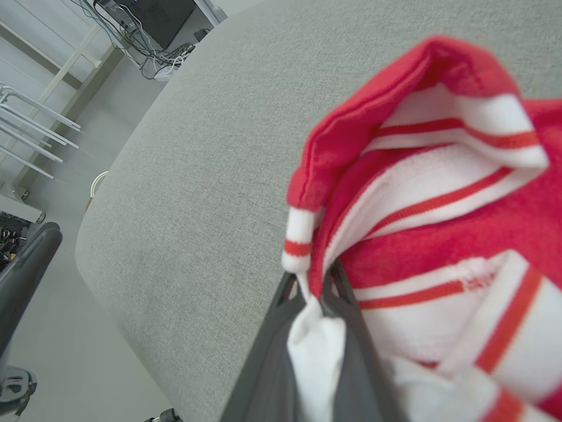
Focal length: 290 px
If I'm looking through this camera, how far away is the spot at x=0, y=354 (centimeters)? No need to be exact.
It's about 18 centimeters away.
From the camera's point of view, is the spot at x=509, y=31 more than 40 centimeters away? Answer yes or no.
No
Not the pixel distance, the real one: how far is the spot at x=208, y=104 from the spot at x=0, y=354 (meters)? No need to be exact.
~0.32 meters
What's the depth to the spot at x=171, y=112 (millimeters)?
About 474 millimeters from the camera.
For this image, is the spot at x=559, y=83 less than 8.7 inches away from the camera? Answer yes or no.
Yes
